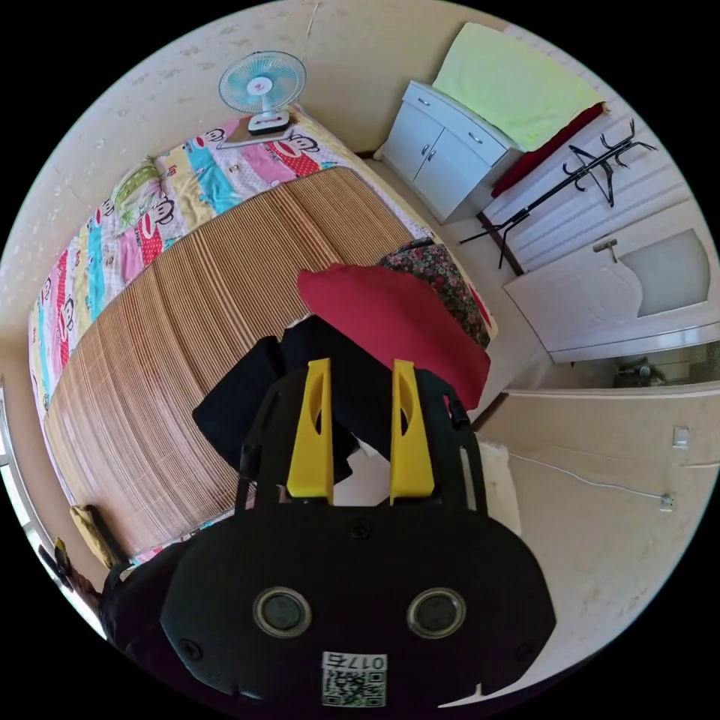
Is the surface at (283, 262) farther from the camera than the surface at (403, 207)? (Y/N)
N
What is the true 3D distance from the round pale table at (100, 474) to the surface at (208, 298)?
Not visible
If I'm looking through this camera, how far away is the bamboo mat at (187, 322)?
Around 0.499 m
